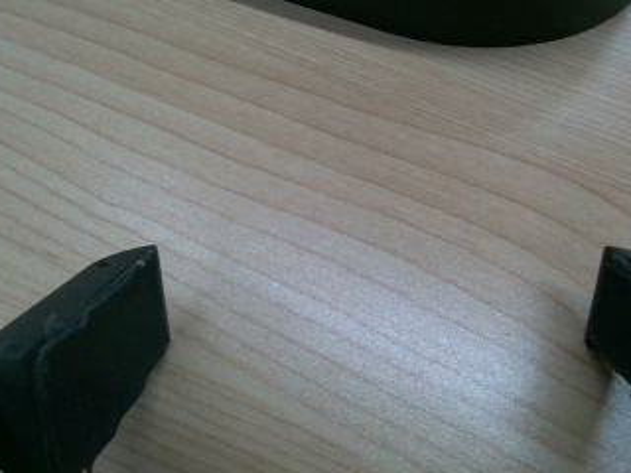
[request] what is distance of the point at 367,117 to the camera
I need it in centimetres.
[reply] Approx. 12.3 centimetres.
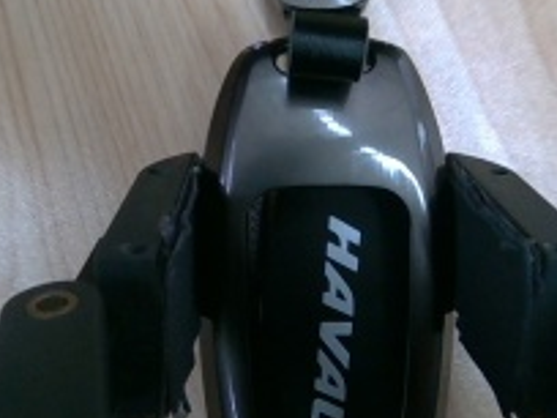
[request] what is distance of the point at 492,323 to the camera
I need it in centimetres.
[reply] Approx. 7.8 centimetres.
